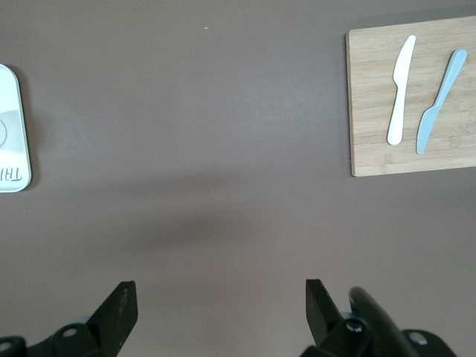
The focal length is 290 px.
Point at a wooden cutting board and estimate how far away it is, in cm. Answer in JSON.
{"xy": [374, 47], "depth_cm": 45.7}
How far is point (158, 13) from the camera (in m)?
0.47
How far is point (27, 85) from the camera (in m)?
0.49
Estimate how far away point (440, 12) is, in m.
0.46
